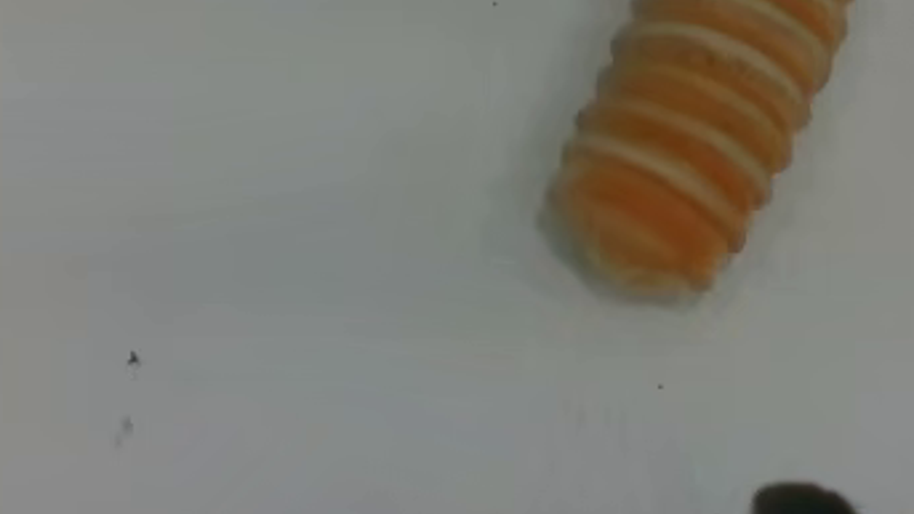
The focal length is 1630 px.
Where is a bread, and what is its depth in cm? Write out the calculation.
Location: (707, 83)
Edges: (614, 44), (800, 131)
Size in pixels = √((800 − 614)² + (131 − 44)²) = 205 px
True size ≈ 6.2 cm
Depth = focal length × true size ÷ size in pixels = 1630 × 6.2 ÷ 205 = 49.3 cm
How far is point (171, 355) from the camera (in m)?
0.48
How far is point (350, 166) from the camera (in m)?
0.51
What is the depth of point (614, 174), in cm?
47.0
